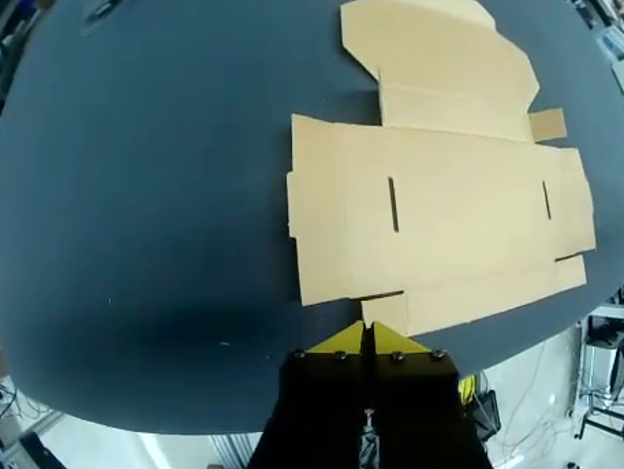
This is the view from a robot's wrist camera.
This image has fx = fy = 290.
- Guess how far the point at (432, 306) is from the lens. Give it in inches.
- 8.6 in from the camera.
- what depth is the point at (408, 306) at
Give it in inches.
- That's 8.5 in.
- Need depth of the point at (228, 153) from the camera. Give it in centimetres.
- Depth: 21.4 cm.
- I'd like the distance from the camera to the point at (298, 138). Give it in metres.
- It's 0.198 m away.
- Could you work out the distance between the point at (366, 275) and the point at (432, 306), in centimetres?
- 6.4 cm or so.
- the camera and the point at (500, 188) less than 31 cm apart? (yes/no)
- yes
